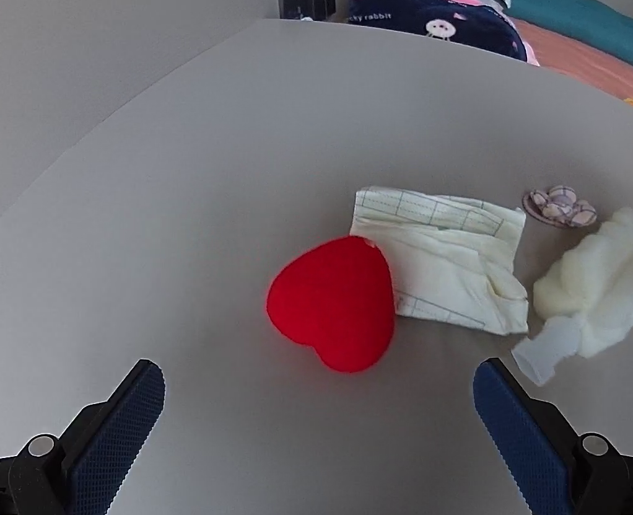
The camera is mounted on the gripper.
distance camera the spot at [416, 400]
Close to 13.1 cm.

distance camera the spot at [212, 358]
Close to 14.5 cm.

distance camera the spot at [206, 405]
Close to 13.2 cm.

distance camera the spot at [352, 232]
Close to 15.7 cm.

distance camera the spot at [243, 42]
Close to 36.8 cm.

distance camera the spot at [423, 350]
Close to 14.4 cm.

